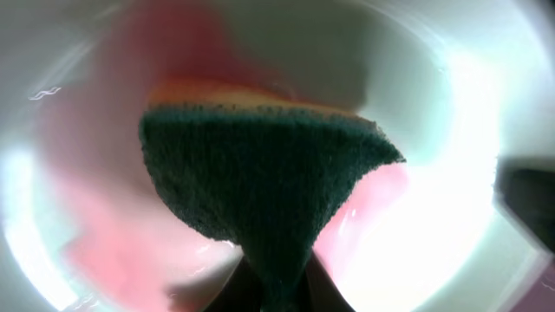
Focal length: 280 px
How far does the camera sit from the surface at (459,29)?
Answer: 8.0 cm
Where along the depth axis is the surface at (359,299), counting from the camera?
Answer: 12.3 cm
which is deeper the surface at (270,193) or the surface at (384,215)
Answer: the surface at (384,215)
